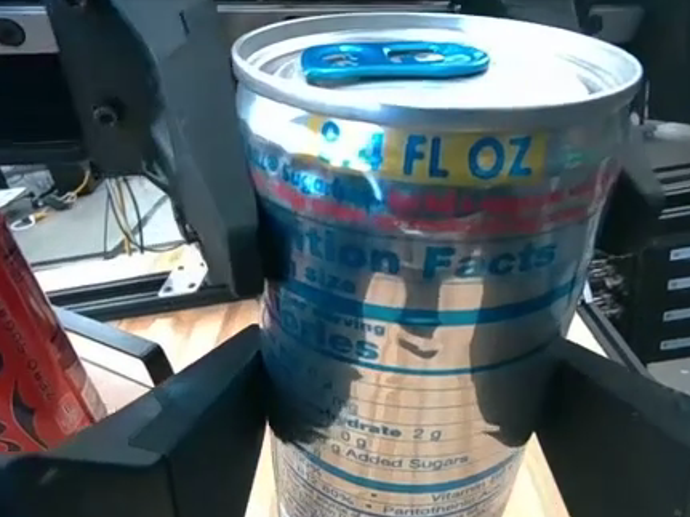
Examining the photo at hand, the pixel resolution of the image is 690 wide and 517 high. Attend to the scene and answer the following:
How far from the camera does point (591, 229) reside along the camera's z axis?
0.071 metres

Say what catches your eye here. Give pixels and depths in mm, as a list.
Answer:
- silver can [434, 269]: 64 mm

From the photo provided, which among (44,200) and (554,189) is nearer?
(554,189)

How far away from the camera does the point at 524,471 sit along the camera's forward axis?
34.5cm

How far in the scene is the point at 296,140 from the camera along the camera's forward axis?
0.060m

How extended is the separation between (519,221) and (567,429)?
0.143 feet

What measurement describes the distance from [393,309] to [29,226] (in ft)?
13.353

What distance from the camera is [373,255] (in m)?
0.064

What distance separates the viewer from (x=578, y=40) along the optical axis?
78 mm

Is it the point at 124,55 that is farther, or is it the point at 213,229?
the point at 124,55

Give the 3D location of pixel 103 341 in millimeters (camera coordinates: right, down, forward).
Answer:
(-114, 39, 244)

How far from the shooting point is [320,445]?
0.084m

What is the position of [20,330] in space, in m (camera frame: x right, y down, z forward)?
(-0.117, 0.026, 0.186)

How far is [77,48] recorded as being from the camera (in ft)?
0.340

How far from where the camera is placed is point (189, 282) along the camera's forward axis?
0.628 metres

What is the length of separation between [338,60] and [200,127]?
0.069 ft

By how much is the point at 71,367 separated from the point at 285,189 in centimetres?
18.7

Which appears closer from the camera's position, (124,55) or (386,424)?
(386,424)
